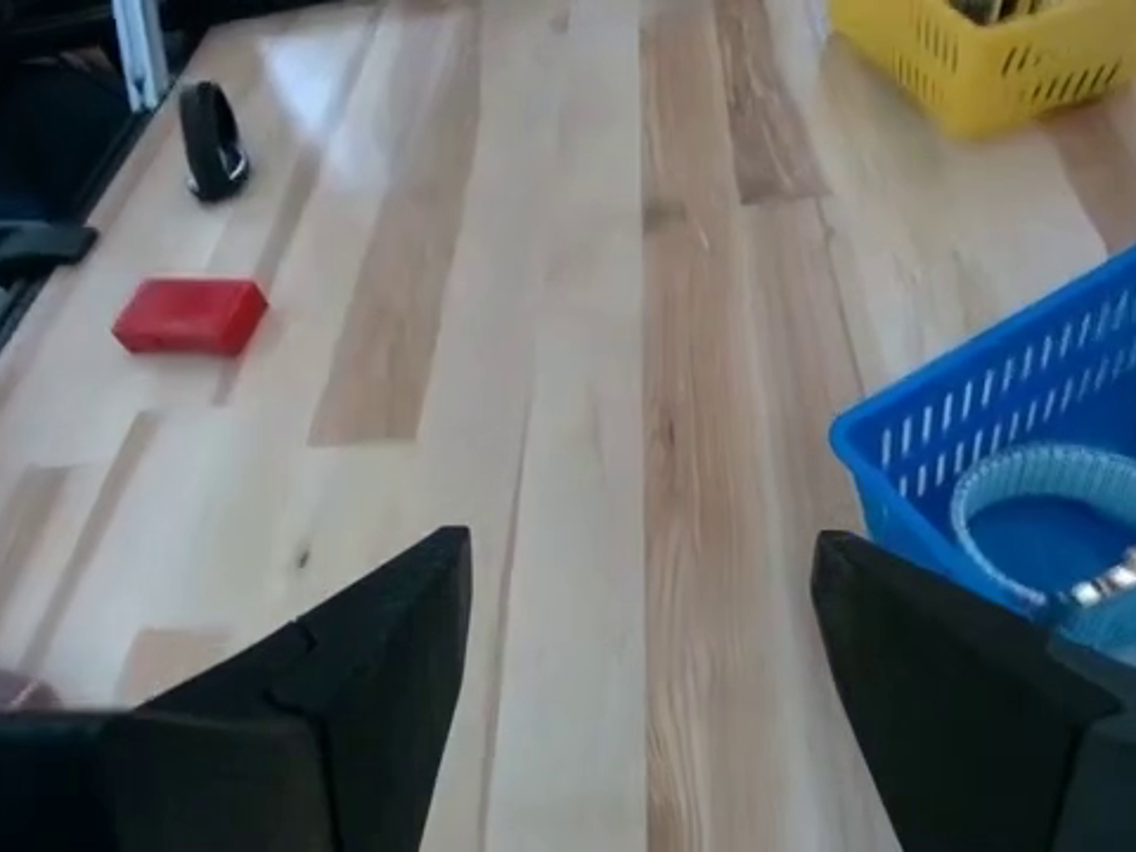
Q1. What's the end-to-end length of the red block near 188,315?
A1. About 6.5 cm

